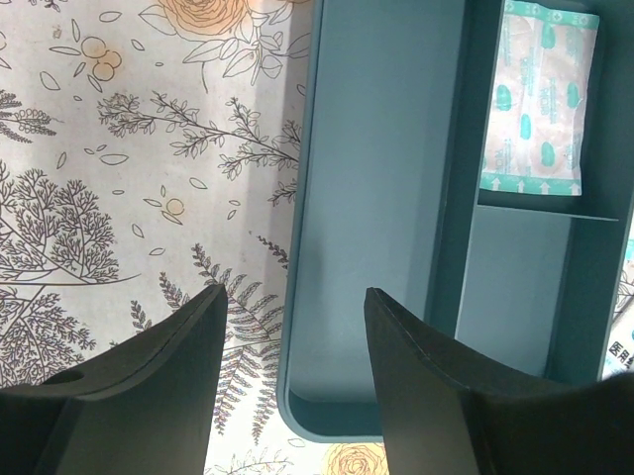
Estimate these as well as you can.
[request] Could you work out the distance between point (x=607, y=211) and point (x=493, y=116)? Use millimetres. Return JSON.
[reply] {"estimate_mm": 72}
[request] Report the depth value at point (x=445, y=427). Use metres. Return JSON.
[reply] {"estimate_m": 0.068}
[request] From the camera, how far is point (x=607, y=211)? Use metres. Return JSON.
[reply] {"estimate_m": 0.208}
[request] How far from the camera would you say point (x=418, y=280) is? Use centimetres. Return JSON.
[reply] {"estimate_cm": 21.2}
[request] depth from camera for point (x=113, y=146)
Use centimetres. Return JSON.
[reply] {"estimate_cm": 17.7}
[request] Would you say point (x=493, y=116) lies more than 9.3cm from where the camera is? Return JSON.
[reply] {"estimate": true}
